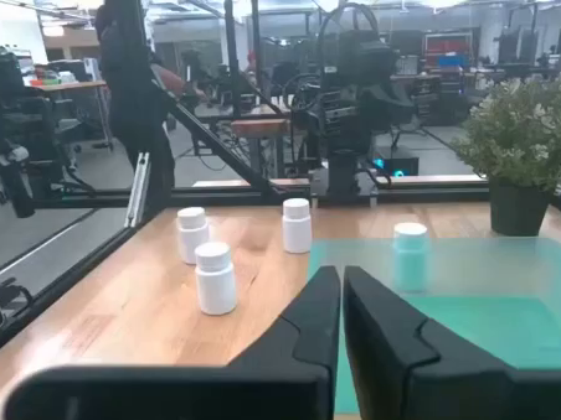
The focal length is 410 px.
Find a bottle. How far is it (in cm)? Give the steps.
Pixel: (296, 221)
Endpoints: (295, 198), (298, 252)
Apparent size = sqrt((298 - 295)^2 + (252 - 198)^2) = 54 px
Physical size: about 7.6 cm
Depth = focal length * physical size / apparent size = 410 * 7.6 / 54 = 57.7 cm
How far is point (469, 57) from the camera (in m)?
3.854
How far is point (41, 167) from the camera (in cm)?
78.7
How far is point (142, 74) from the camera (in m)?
0.704
